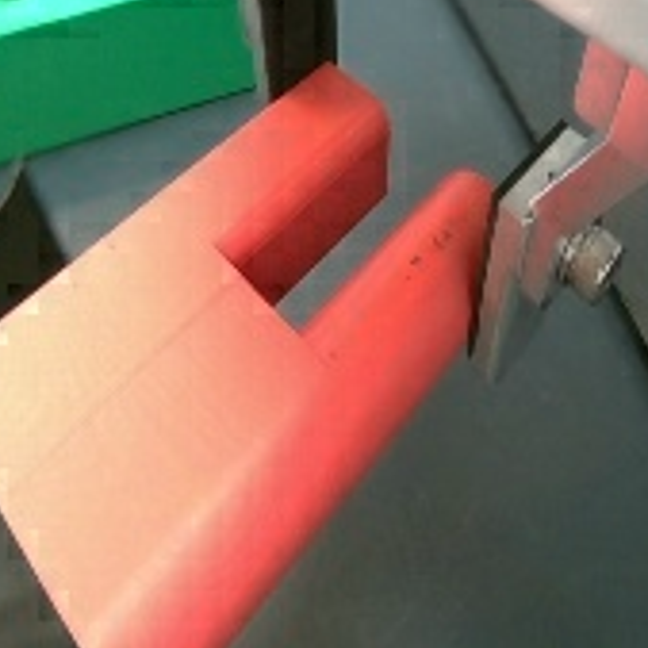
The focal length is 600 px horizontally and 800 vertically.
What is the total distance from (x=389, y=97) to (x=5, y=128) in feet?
0.615

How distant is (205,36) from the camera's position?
0.297m

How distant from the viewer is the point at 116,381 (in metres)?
0.113

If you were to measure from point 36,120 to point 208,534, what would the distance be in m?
0.250

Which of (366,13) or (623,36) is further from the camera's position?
(366,13)

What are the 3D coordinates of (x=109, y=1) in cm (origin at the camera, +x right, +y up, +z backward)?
(-9.6, 10.9, -27.7)

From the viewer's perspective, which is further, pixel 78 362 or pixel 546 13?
pixel 546 13

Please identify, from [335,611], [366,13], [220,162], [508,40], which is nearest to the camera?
[220,162]

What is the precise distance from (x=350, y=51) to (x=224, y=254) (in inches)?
8.97

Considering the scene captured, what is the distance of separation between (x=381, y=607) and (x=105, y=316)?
125 mm

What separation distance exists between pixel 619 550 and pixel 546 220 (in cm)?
13.4

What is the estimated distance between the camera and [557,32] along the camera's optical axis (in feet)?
0.924

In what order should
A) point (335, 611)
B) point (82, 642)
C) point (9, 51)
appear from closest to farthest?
point (82, 642) → point (335, 611) → point (9, 51)

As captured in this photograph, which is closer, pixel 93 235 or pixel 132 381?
pixel 132 381

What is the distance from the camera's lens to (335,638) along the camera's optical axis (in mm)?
196

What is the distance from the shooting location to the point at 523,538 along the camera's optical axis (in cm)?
20.6

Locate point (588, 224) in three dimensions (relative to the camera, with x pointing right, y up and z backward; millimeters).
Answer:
(51, 14, -113)

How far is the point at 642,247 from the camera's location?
23.5 cm

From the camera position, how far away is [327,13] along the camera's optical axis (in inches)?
6.22

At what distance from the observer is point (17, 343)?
11.7 cm

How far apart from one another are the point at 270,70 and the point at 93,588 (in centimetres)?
10.4

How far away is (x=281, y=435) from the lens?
0.358ft

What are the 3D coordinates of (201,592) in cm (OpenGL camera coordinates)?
(-2.0, -3.3, -10.0)
